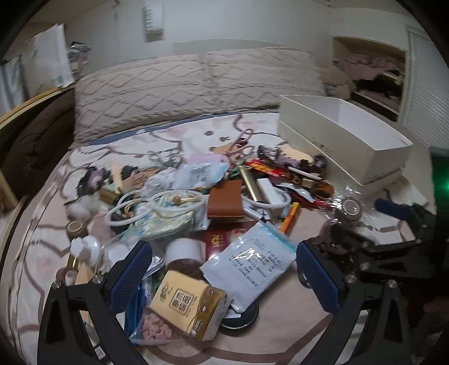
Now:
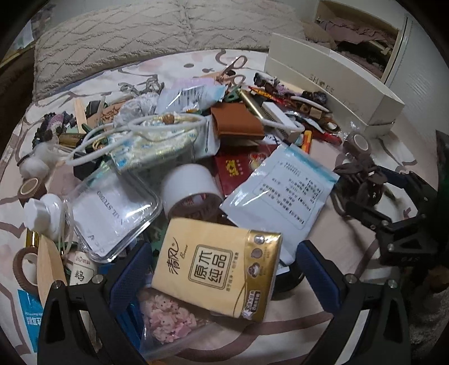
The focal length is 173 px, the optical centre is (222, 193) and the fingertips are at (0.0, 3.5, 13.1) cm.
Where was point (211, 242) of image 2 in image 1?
[185, 287]
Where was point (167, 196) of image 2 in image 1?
[168, 256]
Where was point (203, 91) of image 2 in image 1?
[208, 170]
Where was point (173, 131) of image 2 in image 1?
[178, 212]
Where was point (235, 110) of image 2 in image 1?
[229, 191]
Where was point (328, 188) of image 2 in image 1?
[290, 259]
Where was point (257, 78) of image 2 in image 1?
[260, 150]
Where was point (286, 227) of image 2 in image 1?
[241, 287]
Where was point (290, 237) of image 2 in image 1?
[243, 295]
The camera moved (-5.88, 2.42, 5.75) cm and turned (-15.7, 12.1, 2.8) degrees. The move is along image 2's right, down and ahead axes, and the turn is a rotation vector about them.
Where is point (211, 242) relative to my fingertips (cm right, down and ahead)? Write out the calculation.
Match in image 1: (185, 287)
Lens distortion: too large to triangulate
Depth by eye ~ 10.1 cm
Right of the camera = (x - centre x) * depth / focal length = (211 - 222) * 10.1 / 173 = -0.6 cm
Down from the camera = (y - centre y) * depth / focal length = (242 - 193) * 10.1 / 173 = 2.9 cm
Offset = (right, down, depth) - fingertips = (-0.6, 2.9, 10.1) - (0.0, 3.5, 13.1) = (-0.6, -0.6, -3.0) cm
Between the fingers? maybe
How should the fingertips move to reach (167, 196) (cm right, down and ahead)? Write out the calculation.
Match in image 1: (168, 256)
Lens distortion: too large to triangulate
Depth by eye ~ 12.0 cm
Right of the camera ~ -4.0 cm
Down from the camera ~ 0.3 cm
Offset = (right, down, depth) - fingertips = (-4.0, 0.3, 12.0) - (0.0, 3.5, 13.1) = (-4.0, -3.2, -1.1) cm
Between the fingers? no
